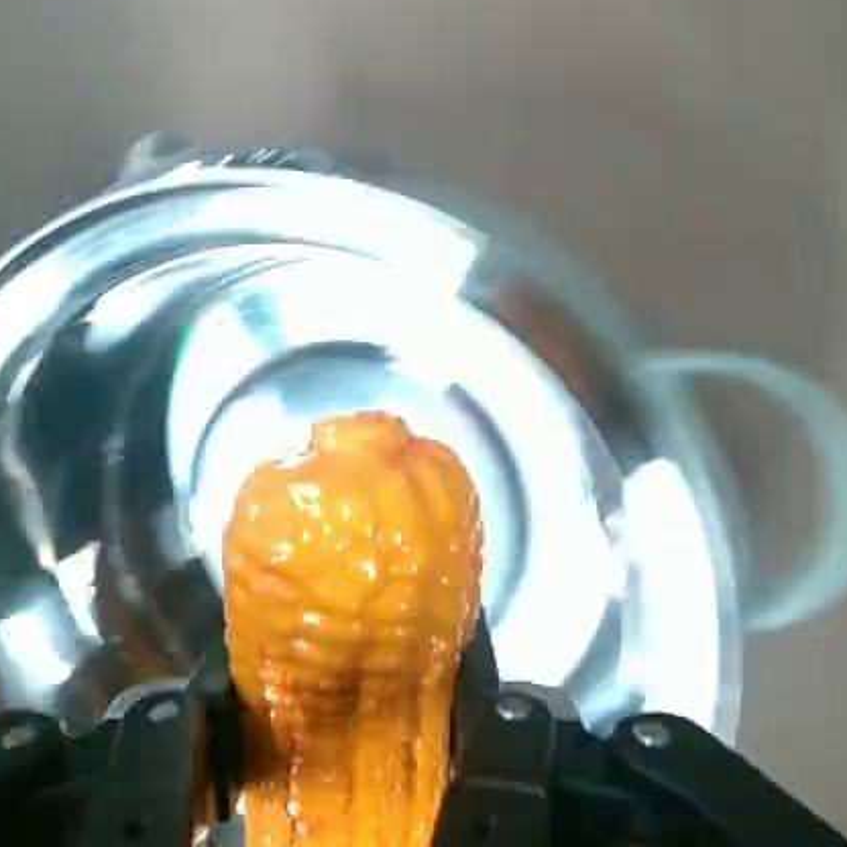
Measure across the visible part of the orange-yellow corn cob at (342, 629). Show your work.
Physical size ≈ 3.9 cm
Edges: (224, 629), (475, 629)
Size in pixels = 475 - 224 = 251 px
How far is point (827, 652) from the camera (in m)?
0.307
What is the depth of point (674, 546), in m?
0.174
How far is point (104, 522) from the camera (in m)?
0.239
